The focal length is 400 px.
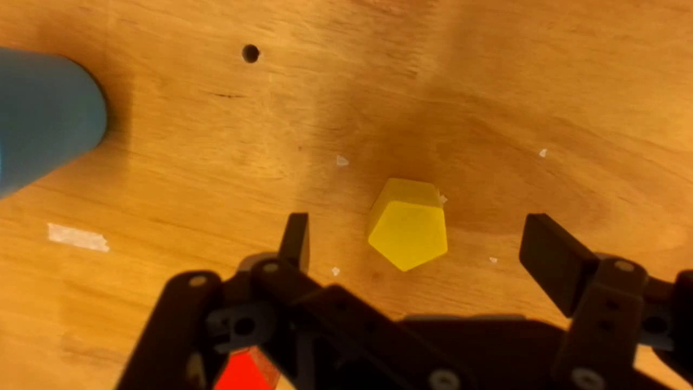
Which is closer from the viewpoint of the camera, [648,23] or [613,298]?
[613,298]

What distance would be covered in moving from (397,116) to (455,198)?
58 mm

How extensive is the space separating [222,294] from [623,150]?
0.704ft

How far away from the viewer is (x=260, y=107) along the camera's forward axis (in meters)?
0.221

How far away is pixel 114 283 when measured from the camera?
0.883ft

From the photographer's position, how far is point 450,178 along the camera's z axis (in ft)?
0.739

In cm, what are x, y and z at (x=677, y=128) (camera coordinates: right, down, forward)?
(17.0, -3.5, 20.6)

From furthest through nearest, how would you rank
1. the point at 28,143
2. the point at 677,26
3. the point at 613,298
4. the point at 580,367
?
the point at 677,26 > the point at 28,143 > the point at 613,298 > the point at 580,367

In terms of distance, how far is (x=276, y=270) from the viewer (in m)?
0.113

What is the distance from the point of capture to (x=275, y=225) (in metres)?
0.244

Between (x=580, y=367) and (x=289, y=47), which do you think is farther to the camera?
(x=289, y=47)

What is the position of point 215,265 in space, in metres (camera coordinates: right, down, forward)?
(-0.086, 0.045, 0.257)

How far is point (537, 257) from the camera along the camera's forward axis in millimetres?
153

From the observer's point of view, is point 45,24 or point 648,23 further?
point 45,24

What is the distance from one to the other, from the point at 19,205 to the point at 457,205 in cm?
27.6

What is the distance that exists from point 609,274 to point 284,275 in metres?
0.089

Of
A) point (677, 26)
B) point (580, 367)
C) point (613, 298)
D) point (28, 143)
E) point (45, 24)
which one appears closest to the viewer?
point (580, 367)

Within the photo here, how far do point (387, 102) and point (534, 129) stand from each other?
0.080 m

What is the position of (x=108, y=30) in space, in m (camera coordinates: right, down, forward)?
(-0.130, -0.090, 0.215)

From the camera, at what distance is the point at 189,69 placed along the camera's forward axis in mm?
217

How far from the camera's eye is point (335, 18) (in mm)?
203

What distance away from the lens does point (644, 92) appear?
202 mm

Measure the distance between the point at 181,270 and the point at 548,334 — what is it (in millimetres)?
230
